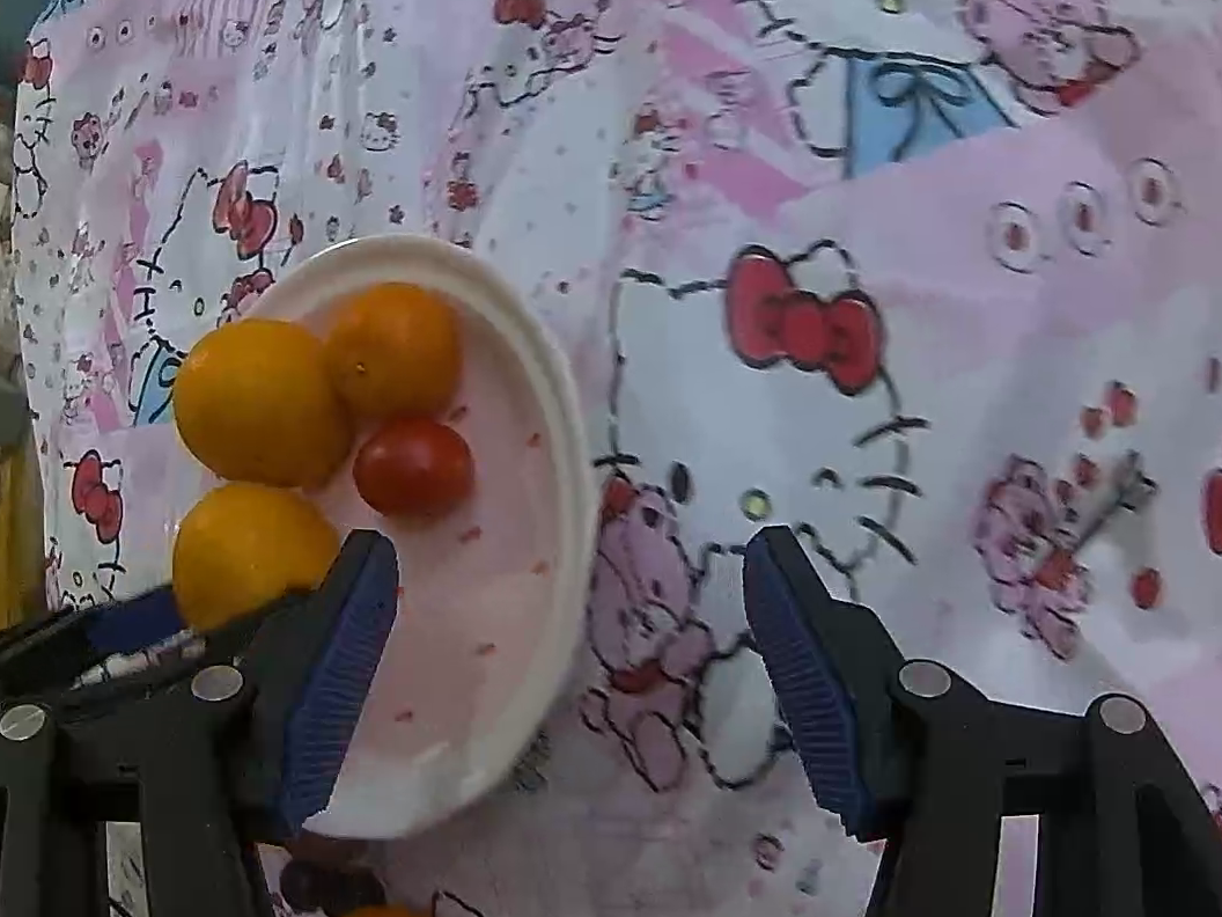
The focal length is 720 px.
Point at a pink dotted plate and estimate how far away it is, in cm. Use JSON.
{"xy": [492, 581], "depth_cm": 20.5}
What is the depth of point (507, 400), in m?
0.21
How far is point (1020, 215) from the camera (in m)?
0.15
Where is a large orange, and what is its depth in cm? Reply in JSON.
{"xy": [260, 409], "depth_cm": 21.3}
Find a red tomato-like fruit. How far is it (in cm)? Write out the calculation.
Position in the image: (414, 467)
Endpoints: (413, 418), (413, 515)
Size in pixels = 515 - 418 = 97 px
Real size: about 2.9 cm
Distance = focal length * real size / size in pixels = 720 * 2.9 / 97 = 21.5 cm
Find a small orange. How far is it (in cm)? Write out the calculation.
Position in the image: (389, 351)
Endpoints: (389, 282), (394, 415)
Size in pixels = sqrt((394 - 389)^2 + (415 - 282)^2) = 133 px
Real size: about 4.1 cm
Distance = focal length * real size / size in pixels = 720 * 4.1 / 133 = 22.2 cm
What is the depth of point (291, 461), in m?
0.22
